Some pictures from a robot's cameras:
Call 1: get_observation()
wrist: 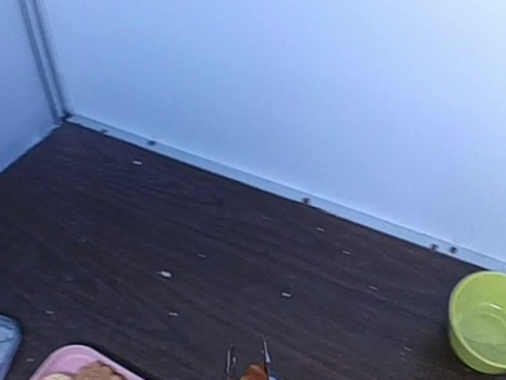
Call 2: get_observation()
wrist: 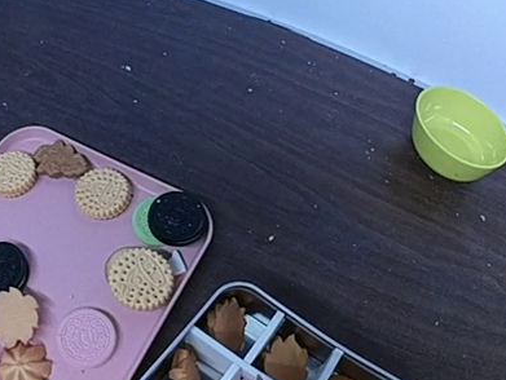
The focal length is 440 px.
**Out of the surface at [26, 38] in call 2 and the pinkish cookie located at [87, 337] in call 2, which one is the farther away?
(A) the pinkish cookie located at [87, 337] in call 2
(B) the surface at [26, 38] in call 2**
B

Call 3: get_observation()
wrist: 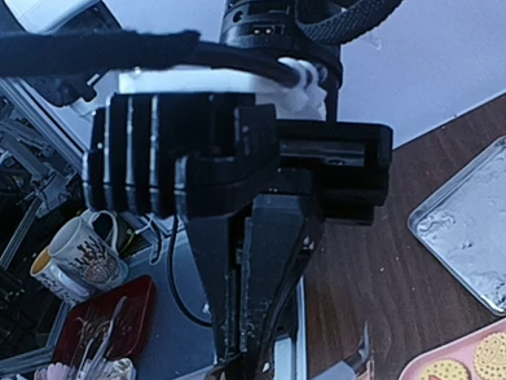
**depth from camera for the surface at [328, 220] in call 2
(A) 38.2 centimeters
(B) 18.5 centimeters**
A

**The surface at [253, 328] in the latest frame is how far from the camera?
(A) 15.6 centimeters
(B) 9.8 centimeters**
A

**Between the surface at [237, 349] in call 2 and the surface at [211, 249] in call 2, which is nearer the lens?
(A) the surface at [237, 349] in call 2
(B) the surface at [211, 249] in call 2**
A

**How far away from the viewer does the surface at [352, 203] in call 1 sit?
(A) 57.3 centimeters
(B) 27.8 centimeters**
A

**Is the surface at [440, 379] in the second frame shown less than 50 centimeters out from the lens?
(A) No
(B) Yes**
B

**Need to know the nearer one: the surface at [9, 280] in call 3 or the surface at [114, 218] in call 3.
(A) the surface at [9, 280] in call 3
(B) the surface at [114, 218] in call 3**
B

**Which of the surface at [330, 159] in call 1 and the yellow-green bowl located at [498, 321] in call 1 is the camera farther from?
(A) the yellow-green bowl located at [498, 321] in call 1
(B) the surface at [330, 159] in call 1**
B

